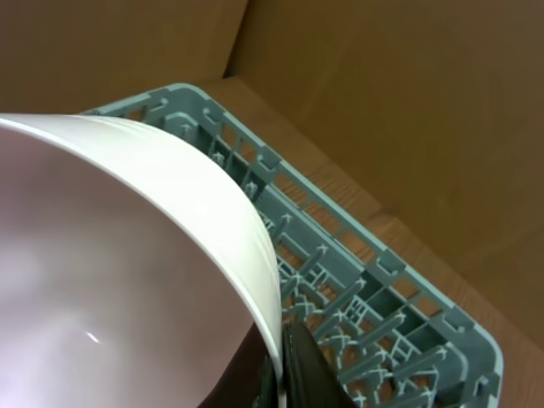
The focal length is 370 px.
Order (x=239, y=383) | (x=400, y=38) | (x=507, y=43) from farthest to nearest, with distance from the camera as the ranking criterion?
(x=400, y=38) > (x=507, y=43) > (x=239, y=383)

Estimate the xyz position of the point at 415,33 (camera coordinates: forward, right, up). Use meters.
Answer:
(0.497, 0.195, 0.230)

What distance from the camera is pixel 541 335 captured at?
561 millimetres

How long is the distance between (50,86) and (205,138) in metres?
0.191

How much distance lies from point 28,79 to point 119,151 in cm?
42.5

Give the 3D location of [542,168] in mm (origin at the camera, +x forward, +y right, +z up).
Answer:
(470, 349, 46)

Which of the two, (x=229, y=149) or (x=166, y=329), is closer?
(x=166, y=329)

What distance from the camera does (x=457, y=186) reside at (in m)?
0.548

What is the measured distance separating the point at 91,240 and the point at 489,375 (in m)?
0.407

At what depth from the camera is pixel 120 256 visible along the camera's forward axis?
0.148 meters

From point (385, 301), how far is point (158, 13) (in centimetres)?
46.1

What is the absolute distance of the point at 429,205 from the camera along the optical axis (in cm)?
58.7

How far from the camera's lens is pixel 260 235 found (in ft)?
0.365

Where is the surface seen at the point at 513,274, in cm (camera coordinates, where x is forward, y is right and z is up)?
(55.0, 36.3, -10.5)

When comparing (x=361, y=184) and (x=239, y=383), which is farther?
(x=361, y=184)

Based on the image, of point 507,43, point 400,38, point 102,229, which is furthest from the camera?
point 400,38

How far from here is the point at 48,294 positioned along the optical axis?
0.139m

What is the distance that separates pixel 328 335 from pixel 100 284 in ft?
1.025

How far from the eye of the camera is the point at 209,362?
0.455 ft

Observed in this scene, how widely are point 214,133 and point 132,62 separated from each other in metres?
0.149

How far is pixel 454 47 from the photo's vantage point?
474 millimetres

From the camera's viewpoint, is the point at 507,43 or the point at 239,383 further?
the point at 507,43

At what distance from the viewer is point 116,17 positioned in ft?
1.434
